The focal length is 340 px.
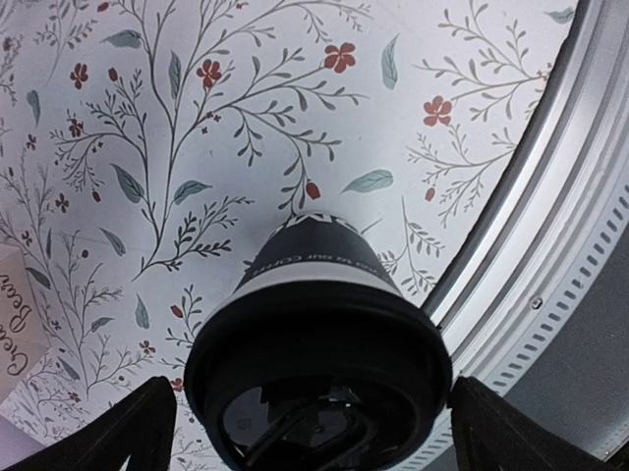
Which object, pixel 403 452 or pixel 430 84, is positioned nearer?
pixel 403 452

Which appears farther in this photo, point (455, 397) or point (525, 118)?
point (525, 118)

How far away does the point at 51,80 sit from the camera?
6.62 inches

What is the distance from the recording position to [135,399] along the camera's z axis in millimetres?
74

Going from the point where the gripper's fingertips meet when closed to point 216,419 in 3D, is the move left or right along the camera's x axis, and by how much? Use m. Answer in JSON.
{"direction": "left", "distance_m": 0.028}

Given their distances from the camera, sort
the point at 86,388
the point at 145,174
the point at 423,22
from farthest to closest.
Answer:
the point at 86,388 → the point at 145,174 → the point at 423,22

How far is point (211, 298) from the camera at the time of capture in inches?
8.70

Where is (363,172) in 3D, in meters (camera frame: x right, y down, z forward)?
(0.029, -0.033, 0.188)

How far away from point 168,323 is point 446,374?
206 millimetres

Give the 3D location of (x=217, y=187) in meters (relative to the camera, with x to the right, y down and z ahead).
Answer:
(-0.056, -0.025, 0.194)

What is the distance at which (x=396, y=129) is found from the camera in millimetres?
179

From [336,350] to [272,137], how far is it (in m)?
0.135

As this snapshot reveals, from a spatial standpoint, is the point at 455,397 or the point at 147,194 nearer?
the point at 455,397

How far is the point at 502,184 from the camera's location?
0.614 ft

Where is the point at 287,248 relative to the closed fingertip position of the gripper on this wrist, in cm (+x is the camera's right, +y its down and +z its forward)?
(-1.0, -4.4, 4.2)

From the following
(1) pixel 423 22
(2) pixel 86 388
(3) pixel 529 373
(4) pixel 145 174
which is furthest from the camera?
(2) pixel 86 388

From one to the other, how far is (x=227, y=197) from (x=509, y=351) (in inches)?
9.77

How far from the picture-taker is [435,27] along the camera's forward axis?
157 mm

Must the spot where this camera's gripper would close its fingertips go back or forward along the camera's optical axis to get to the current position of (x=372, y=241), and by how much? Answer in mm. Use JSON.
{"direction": "forward", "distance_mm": 109}

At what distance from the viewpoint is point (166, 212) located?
20.0 centimetres

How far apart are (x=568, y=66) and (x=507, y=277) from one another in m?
0.153

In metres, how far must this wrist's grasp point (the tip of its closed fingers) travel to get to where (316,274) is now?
0.039

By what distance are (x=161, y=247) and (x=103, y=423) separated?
160mm

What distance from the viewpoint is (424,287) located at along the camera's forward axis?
0.698 feet

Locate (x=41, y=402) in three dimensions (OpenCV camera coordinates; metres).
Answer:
(-0.350, 0.223, 0.295)

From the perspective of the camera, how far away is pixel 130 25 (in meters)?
0.158

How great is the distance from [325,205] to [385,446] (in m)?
0.135
